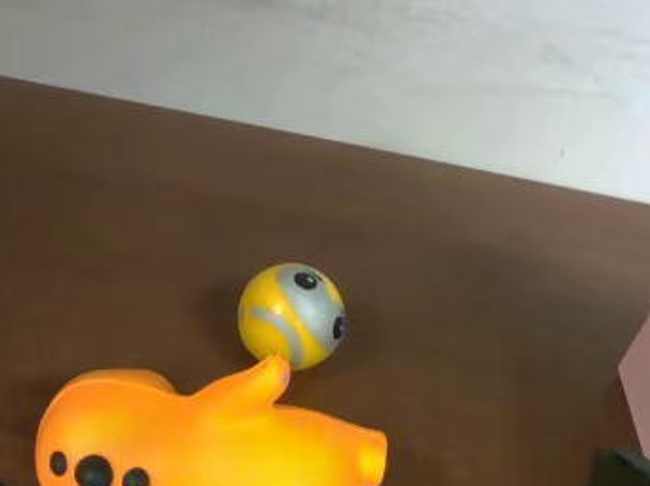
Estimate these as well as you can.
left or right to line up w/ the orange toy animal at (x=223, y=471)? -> left
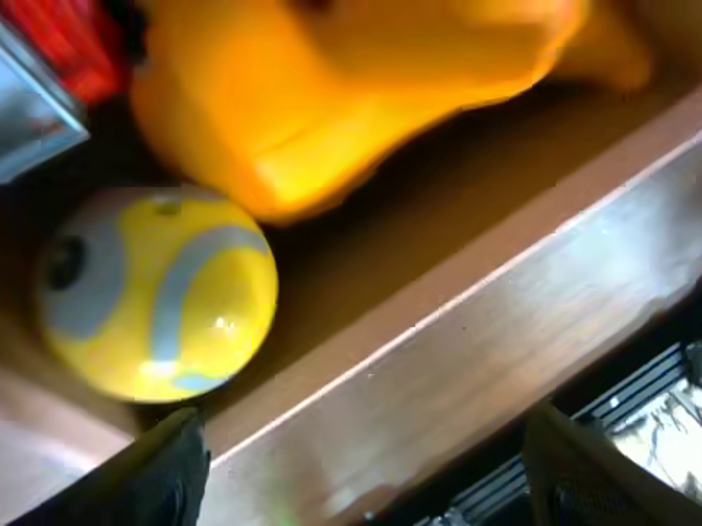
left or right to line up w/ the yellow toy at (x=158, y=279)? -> left
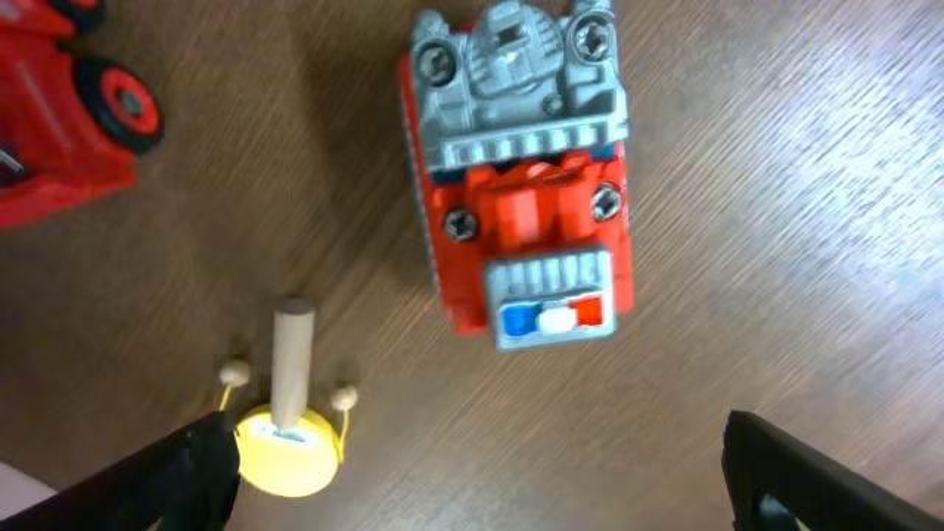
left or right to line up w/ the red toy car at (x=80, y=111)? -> left
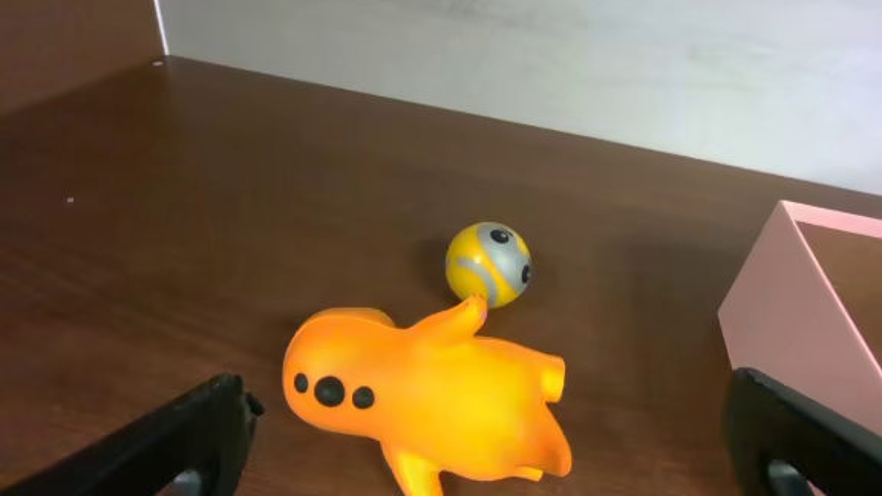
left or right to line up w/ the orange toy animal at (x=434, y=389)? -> left
